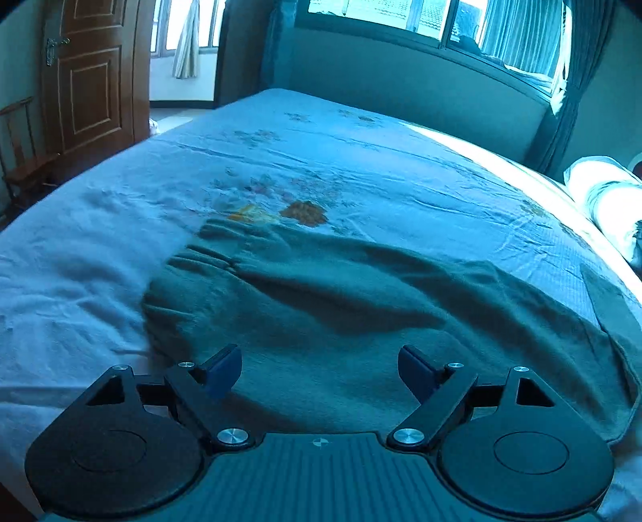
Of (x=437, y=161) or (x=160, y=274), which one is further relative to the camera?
(x=437, y=161)

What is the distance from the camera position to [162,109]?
2.849 m

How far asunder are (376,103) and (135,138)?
1.783 metres

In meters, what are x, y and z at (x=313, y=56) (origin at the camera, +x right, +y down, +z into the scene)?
(-0.038, -1.226, 1.332)

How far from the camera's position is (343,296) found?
0.784 ft

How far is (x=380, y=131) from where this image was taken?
83.5cm

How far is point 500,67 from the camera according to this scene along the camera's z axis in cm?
125.1

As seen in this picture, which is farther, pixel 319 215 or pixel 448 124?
pixel 448 124

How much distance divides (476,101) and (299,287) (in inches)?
70.11

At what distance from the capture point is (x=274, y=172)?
0.470 m

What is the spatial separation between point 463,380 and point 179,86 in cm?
390.2

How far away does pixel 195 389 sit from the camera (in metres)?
0.081

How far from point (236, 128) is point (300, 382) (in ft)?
2.040

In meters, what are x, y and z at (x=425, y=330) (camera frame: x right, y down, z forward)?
(0.087, 0.044, 0.238)

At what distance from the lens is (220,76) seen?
148.5cm

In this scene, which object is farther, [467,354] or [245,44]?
[245,44]

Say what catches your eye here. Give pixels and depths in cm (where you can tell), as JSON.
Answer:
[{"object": "bed", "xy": [361, 160], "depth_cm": 58.6}, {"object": "wooden door", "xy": [92, 76]}]

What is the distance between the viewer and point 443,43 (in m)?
1.218
